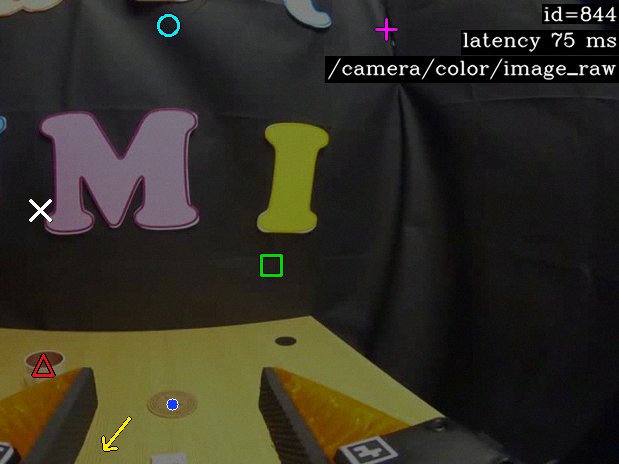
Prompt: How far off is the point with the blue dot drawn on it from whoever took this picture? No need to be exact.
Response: 48 cm

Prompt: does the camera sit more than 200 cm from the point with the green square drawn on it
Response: no

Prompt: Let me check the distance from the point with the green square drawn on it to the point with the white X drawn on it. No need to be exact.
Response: 59 cm

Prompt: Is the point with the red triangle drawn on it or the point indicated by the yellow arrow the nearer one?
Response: the point indicated by the yellow arrow

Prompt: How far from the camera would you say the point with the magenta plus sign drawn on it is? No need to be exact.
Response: 91 cm

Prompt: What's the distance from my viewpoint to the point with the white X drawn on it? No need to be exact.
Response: 54 cm

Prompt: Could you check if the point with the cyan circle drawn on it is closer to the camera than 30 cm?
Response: no

